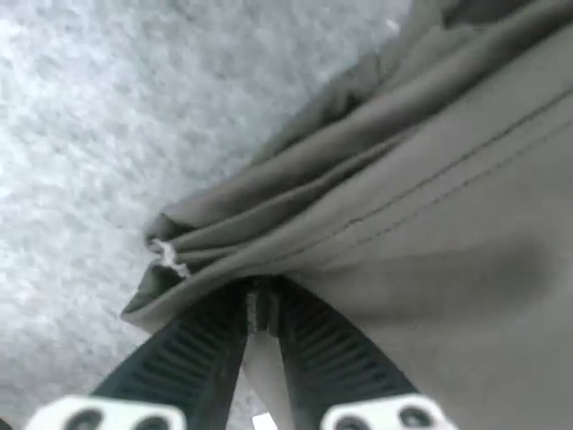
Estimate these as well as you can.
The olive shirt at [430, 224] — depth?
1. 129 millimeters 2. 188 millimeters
1. 129 millimeters
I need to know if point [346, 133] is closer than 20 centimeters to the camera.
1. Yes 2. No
1. Yes
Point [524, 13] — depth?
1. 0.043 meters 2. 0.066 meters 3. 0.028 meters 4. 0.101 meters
4. 0.101 meters
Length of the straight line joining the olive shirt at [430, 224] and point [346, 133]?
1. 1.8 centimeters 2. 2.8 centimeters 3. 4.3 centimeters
3. 4.3 centimeters
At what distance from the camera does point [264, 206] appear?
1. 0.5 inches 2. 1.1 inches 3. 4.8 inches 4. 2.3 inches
3. 4.8 inches
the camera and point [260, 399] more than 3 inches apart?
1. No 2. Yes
2. Yes
